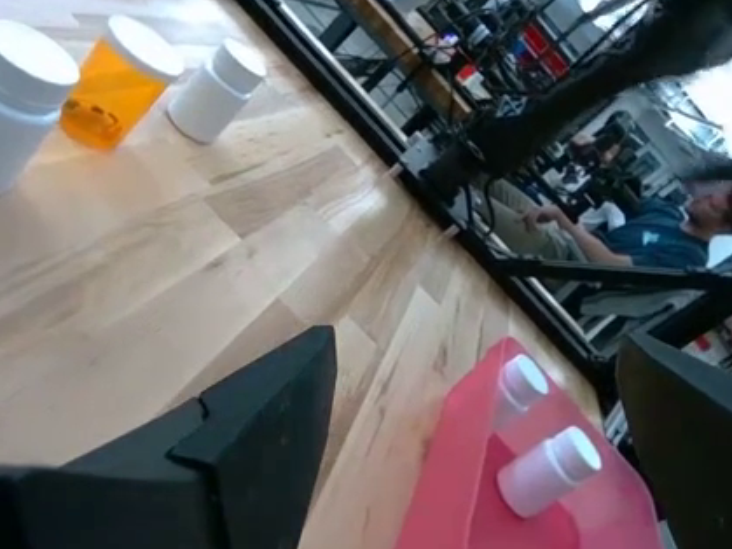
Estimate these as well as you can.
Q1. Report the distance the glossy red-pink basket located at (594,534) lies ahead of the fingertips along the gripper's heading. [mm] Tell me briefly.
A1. About 266 millimeters along the axis.

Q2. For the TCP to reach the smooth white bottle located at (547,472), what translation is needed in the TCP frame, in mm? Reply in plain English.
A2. 71 millimeters to the right, 226 millimeters down and 233 millimeters forward from the fingertips.

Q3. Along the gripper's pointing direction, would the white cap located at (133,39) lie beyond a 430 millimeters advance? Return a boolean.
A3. False

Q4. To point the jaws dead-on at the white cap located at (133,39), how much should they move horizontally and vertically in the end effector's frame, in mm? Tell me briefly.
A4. Roughly 177 millimeters to the left and 65 millimeters up.

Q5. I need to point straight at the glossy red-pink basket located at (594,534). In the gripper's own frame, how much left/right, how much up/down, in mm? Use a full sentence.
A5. It's 123 millimeters to the right and 317 millimeters down in the gripper's frame.

